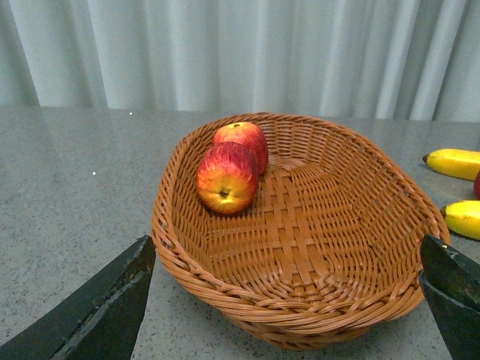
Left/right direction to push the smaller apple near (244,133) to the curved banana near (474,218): right.
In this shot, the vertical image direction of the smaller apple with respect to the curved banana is up.
